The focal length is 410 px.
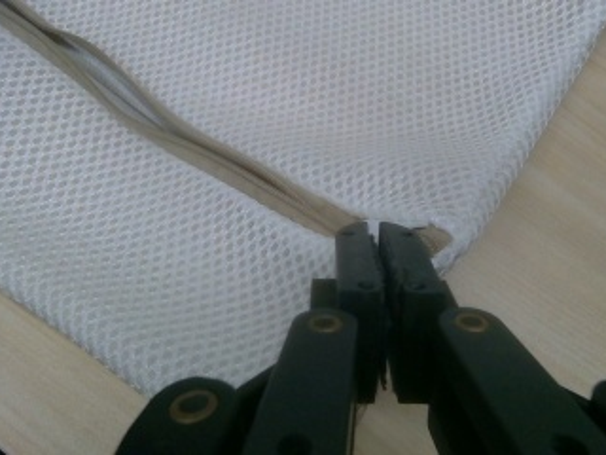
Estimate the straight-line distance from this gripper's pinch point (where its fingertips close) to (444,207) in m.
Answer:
0.05

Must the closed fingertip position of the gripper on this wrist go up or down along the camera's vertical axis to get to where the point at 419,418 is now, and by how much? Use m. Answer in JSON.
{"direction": "down", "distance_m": 0.060}

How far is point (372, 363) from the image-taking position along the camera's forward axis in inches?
3.09

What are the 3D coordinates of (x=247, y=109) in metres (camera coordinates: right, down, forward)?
(-0.023, -0.050, 0.176)

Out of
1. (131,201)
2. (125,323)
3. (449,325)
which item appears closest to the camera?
(449,325)

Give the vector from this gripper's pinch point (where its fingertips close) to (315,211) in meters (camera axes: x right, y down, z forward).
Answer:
(-0.013, -0.015, 0.042)

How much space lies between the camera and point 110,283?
0.485 ft

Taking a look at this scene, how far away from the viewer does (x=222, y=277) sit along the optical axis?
0.15 m

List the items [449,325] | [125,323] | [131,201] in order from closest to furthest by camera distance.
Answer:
[449,325] < [125,323] < [131,201]

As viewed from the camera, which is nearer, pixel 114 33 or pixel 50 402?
pixel 50 402

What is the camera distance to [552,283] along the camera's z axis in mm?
156

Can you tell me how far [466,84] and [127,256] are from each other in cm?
15.5

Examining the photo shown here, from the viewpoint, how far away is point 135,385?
5.22 inches

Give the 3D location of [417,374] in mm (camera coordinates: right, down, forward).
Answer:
(22, 28, 77)

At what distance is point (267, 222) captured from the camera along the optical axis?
0.501ft

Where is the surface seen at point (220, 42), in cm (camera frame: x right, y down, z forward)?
(-3.6, -8.1, 18.2)

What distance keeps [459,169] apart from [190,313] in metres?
0.11

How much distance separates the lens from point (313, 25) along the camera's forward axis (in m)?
0.18

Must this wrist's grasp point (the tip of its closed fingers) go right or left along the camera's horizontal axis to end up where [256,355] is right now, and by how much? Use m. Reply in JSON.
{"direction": "left", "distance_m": 0.032}

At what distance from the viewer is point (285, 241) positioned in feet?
0.48

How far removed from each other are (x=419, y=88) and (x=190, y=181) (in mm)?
104

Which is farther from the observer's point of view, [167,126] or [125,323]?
[167,126]

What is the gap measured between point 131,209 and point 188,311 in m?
0.05

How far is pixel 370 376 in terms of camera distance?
0.08 metres

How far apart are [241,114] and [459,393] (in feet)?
0.47

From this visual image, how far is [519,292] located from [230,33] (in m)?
0.16

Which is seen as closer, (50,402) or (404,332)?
(404,332)
